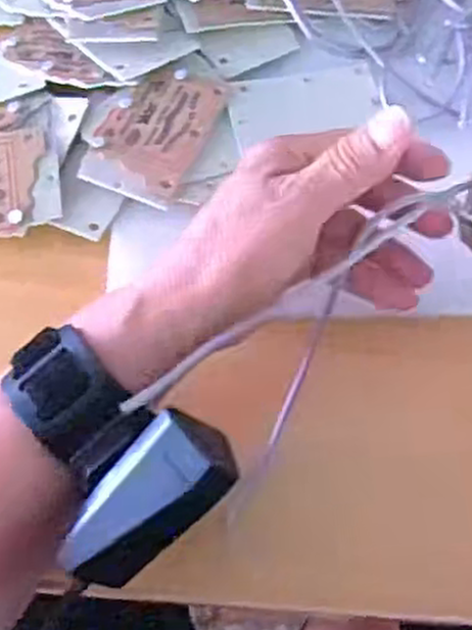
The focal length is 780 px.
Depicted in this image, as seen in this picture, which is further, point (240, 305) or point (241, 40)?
point (241, 40)

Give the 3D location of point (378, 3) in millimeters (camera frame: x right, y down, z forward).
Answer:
(83, -181, 440)

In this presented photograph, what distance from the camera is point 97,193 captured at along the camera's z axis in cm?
39.2

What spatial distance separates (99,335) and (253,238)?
0.225 ft

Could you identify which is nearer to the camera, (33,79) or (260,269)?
(260,269)

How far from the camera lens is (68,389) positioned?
11.41 inches

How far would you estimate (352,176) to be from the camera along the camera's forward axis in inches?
11.56

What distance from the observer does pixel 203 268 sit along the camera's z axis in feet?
0.963

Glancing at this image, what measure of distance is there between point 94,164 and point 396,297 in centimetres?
16.6

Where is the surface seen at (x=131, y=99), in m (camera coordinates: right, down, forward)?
(-0.057, -0.117, 0.414)

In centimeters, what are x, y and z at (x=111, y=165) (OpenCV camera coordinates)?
(-6.4, -7.6, 39.2)

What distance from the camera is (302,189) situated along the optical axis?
0.292m

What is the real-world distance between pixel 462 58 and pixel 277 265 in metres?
0.212

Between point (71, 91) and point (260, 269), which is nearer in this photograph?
point (260, 269)

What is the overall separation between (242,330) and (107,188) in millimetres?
131

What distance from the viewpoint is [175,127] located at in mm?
405

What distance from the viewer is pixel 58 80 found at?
1.375ft

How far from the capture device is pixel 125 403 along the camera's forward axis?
29.1 centimetres

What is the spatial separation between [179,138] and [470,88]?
0.164 m

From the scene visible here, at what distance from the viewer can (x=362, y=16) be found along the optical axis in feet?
1.431

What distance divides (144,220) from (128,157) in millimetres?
35
